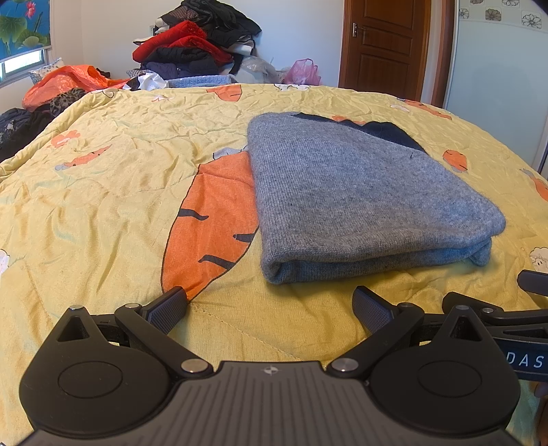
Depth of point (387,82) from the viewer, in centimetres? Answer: 200.0 cm.
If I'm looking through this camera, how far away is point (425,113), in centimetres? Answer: 55.7 cm.
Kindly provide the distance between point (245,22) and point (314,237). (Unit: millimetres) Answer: 2321 mm.
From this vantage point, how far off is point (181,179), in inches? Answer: 9.8 in.
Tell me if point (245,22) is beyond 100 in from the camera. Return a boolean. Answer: False
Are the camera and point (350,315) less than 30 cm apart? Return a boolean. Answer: True
